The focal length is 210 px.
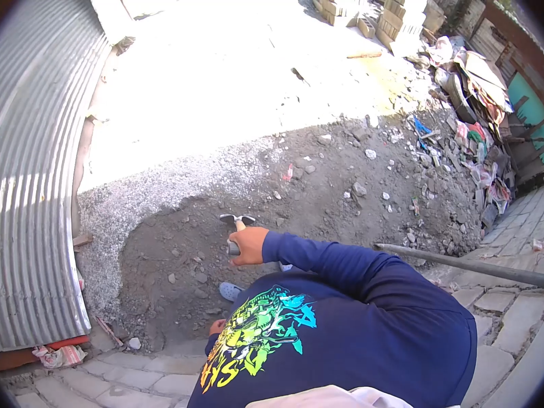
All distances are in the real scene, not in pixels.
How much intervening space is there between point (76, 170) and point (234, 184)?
1410 mm

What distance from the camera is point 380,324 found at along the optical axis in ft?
0.574

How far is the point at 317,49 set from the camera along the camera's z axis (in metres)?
1.895

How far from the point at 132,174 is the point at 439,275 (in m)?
2.314

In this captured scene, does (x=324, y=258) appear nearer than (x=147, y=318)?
Yes

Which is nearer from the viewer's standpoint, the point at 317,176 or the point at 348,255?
the point at 348,255

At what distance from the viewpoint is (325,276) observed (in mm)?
412

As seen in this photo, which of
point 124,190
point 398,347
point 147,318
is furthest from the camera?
point 124,190

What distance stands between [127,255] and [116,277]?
180 mm

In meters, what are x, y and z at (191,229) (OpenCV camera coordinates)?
(-0.564, 0.178, 1.391)

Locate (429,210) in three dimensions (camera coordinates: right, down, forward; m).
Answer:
(1.252, 0.040, 1.318)

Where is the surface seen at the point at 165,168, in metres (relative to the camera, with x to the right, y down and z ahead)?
(-0.776, -0.264, 1.368)

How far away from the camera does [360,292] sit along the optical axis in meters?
0.358

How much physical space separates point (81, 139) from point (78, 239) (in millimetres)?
980

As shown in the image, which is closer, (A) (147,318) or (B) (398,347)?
(B) (398,347)

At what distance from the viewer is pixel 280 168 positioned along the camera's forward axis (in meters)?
1.503

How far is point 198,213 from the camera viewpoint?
137.2cm

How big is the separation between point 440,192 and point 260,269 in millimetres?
1586

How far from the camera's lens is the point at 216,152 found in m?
1.535

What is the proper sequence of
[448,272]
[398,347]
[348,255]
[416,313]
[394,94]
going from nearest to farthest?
[398,347] → [416,313] → [348,255] → [448,272] → [394,94]

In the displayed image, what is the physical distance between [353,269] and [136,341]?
4.745 feet

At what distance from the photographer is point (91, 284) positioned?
966 millimetres

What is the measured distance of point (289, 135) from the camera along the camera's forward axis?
5.445ft
